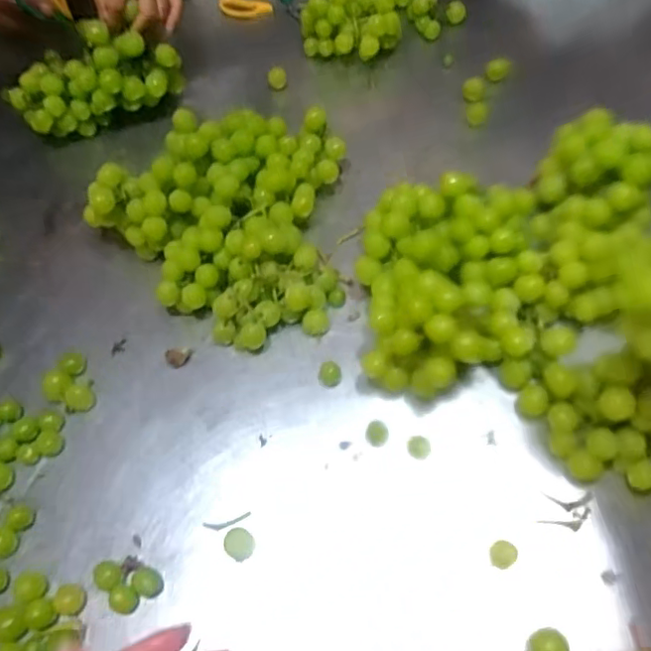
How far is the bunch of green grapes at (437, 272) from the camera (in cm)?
56.6
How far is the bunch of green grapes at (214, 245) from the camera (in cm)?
63.0
